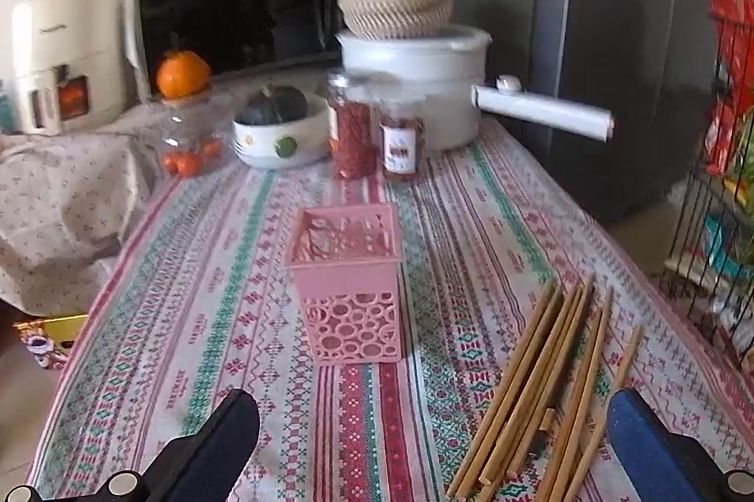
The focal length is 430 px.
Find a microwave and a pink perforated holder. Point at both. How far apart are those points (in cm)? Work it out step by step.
Microwave: at (259, 4), depth ≈ 58.4 cm
Pink perforated holder: at (364, 312), depth ≈ 29.1 cm
Offset in the image plane ≈ 55.0 cm
Depth offset = 58.4 - 29.1 = 29.3 cm
Straight-line distance = sqrt(offset in the image plane^2 + depth offset^2) = sqrt(55.0^2 + 29.3^2) = 62.3 cm
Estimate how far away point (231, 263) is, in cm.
42.1
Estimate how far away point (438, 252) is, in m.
0.44
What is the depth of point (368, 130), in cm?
54.0
